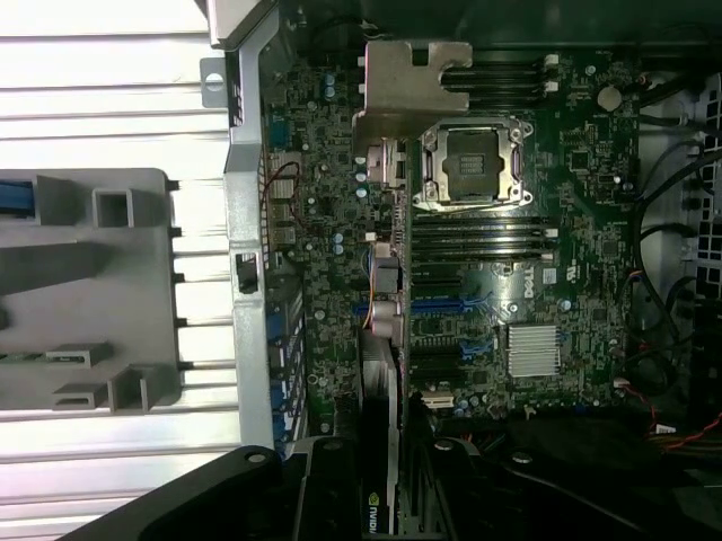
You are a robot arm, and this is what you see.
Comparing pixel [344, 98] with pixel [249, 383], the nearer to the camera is pixel [249, 383].
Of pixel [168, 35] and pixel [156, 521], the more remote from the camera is pixel [168, 35].
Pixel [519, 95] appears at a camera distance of 14.0 inches.
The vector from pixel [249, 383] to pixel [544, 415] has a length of 10.9 inches.
